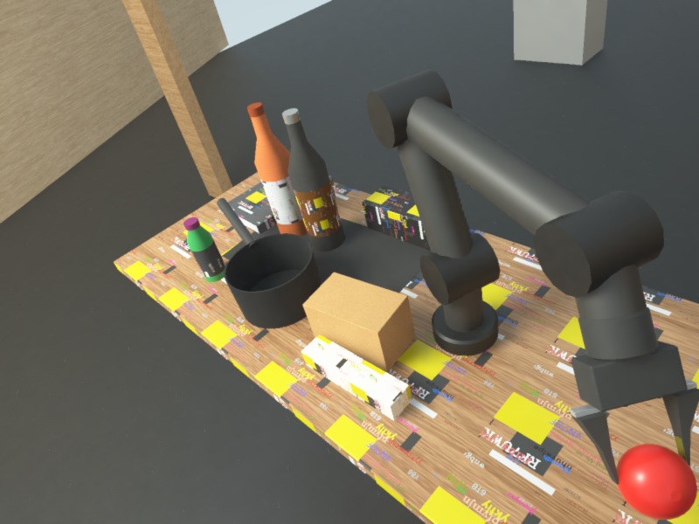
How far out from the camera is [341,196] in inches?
49.63

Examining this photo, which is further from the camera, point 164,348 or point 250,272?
point 164,348

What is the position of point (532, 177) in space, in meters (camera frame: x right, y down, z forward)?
(0.193, -0.089, 0.539)

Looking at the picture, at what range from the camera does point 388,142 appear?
2.258 ft

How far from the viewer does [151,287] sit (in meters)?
1.13

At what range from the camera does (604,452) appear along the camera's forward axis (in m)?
0.51

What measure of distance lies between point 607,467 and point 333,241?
27.02 inches

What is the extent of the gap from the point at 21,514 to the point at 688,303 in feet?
6.19

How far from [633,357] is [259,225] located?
0.87 meters

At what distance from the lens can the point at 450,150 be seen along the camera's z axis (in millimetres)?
605

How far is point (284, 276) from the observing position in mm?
1053

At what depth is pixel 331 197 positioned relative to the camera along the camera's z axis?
1.04 m

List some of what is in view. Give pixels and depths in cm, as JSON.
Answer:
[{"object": "pot", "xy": [270, 272], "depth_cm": 106.1}, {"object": "bottle", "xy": [313, 188], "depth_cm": 99.8}, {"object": "box", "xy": [362, 319], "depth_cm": 78.3}]

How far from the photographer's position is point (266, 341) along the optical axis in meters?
0.93

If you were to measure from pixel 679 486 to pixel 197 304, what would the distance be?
33.62 inches

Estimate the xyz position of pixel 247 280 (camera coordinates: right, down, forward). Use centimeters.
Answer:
(-20.5, 3.8, 103.1)

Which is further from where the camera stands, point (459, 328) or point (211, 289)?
point (211, 289)

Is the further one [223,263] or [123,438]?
[123,438]
